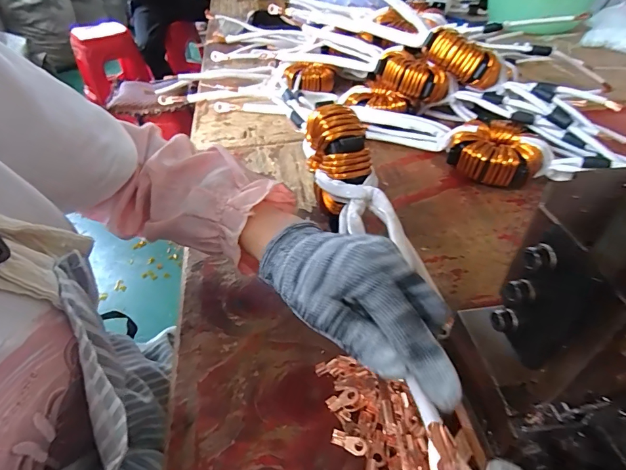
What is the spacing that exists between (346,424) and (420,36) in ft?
1.963

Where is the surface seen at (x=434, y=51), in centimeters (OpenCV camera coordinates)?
(18.7, -28.4, 57.2)

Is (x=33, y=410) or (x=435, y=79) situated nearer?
(x=33, y=410)

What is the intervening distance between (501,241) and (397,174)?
0.172 metres

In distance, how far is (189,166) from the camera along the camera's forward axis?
30.9 centimetres

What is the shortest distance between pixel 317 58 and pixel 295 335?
0.572 m

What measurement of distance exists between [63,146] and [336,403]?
0.272 m

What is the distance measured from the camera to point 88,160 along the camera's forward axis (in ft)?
0.894

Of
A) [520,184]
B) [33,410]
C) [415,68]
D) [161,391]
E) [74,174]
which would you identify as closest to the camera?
[33,410]

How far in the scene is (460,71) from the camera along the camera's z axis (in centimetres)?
54.4

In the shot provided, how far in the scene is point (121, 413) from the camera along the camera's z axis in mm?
181

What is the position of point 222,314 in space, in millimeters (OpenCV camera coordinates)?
(-88, 76, 357)

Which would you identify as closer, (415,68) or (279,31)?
(415,68)

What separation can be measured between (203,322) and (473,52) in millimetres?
512

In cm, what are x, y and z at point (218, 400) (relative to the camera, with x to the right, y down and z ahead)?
(-7.5, 13.1, 29.3)

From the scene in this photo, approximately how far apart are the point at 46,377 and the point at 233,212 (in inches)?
5.69

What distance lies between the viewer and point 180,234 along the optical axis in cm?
30.6

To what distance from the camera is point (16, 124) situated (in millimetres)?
227

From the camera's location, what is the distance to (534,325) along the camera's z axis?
0.159 meters

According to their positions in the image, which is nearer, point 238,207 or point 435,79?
point 238,207

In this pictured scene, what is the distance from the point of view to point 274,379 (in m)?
0.307

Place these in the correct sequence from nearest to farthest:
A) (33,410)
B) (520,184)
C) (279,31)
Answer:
(33,410) < (520,184) < (279,31)

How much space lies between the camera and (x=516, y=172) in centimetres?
48.9
